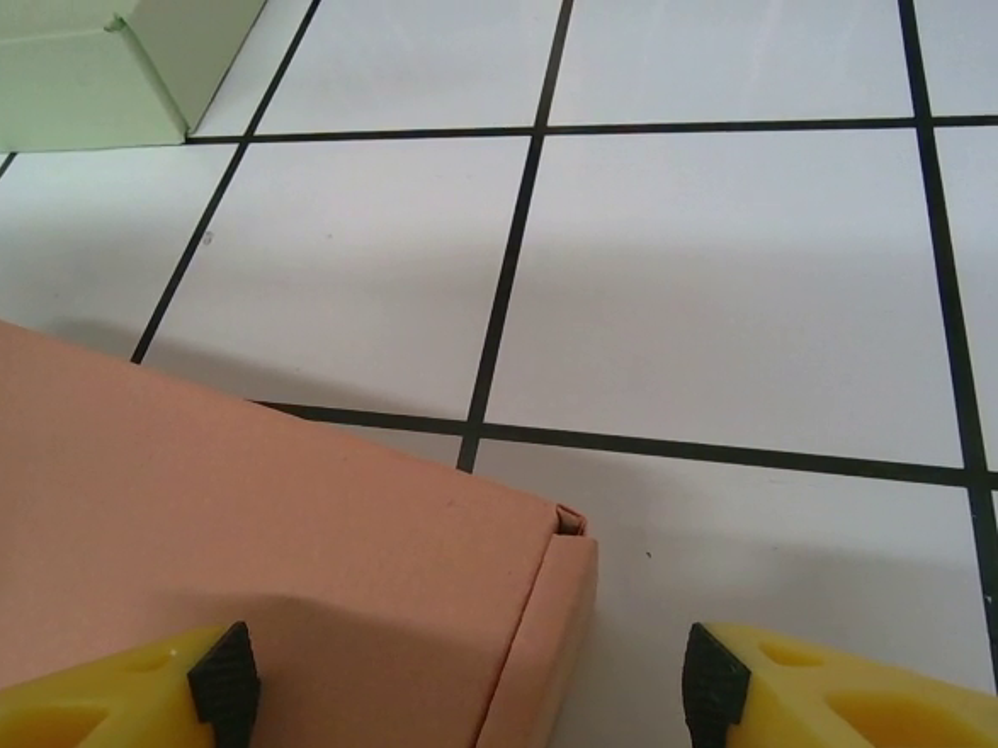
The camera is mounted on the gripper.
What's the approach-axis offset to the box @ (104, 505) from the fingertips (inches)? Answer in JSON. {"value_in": 1.1}
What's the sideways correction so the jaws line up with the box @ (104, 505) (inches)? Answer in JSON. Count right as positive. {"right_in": -2.5}
